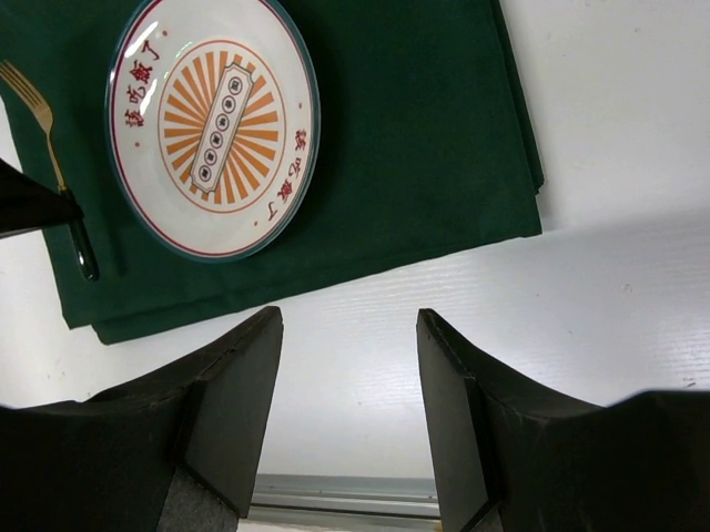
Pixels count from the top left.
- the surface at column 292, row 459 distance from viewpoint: 0.363 m
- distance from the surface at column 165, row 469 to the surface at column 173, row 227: 0.310 m
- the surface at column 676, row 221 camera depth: 0.223 m
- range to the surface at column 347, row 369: 0.324 m
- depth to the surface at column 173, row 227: 0.345 m
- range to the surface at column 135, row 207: 0.352 m
